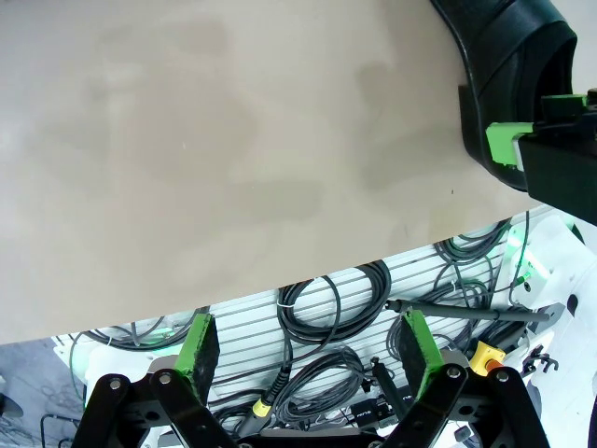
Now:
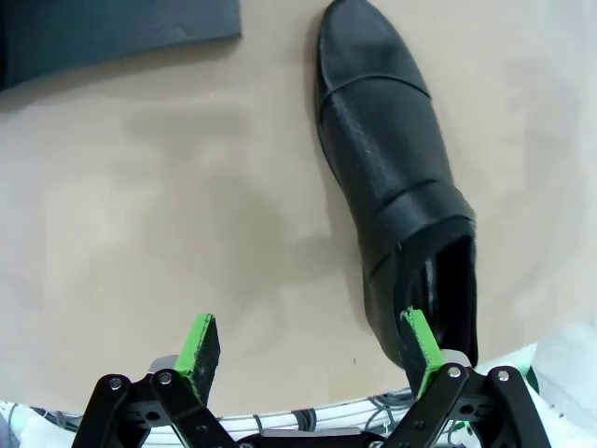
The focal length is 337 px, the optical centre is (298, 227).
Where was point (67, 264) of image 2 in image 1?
[141, 127]
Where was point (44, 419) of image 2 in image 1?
[110, 347]
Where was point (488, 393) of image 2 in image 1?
on the gripper
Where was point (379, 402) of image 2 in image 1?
[447, 256]
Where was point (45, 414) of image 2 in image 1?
[109, 342]
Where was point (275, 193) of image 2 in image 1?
[372, 15]
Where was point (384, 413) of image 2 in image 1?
[452, 268]
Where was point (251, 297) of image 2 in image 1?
[357, 125]
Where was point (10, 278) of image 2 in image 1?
[66, 171]
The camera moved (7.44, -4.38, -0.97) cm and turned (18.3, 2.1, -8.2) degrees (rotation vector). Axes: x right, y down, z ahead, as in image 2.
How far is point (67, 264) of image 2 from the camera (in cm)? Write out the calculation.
In image 1: (141, 127)
Lens distortion: too large to triangulate
Depth ~ 21.8 cm
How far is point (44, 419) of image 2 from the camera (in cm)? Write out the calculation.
In image 1: (110, 347)
Lens distortion: too large to triangulate
Depth ~ 37.3 cm
